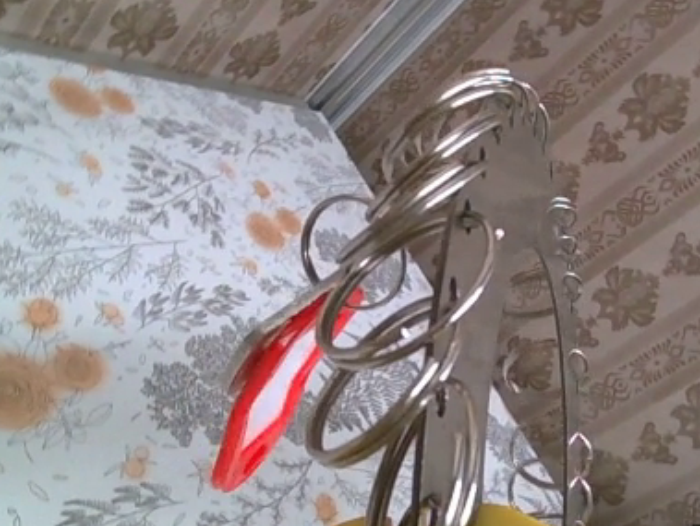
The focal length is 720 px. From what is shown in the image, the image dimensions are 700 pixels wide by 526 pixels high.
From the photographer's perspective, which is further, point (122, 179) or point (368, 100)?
point (368, 100)

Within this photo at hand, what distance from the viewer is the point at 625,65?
2.333 feet

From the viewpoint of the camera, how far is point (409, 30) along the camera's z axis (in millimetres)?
835

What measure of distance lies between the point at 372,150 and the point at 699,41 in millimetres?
388

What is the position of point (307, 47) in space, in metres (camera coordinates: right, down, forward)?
(-0.046, -0.240, 0.815)

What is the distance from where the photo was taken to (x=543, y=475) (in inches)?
27.80

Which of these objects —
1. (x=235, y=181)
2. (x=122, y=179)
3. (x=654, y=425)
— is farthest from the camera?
(x=654, y=425)

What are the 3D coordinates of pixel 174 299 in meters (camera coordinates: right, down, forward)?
(-0.122, 0.026, 0.518)

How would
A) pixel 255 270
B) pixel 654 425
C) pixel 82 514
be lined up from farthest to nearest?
pixel 654 425 → pixel 255 270 → pixel 82 514

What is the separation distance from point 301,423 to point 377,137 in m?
0.460

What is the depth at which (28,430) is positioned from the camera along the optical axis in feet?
1.272

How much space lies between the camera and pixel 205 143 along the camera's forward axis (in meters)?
0.662

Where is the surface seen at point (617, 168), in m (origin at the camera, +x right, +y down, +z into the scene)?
(0.274, -0.096, 0.718)

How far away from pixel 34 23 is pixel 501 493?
0.562 metres

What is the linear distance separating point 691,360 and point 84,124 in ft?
1.924

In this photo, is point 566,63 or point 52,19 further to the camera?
point 566,63

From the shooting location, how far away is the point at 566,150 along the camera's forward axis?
0.749m

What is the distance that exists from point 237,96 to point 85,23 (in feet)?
0.546

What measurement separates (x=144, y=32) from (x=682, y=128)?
0.514 m

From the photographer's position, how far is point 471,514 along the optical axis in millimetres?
81

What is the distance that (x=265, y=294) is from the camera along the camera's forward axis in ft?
1.930

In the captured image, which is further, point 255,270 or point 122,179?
point 255,270

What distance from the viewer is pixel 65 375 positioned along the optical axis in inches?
16.61
